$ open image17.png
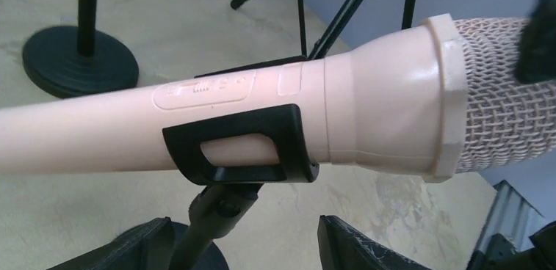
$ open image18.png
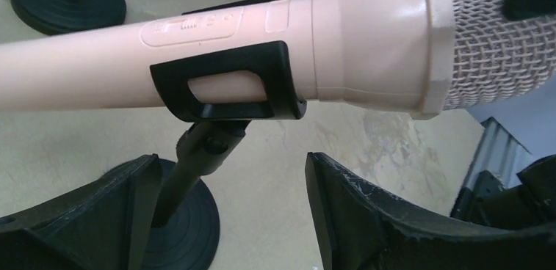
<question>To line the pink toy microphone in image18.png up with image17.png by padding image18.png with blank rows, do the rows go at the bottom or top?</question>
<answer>Top.</answer>
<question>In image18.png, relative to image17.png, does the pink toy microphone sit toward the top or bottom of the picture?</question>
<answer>Top.</answer>
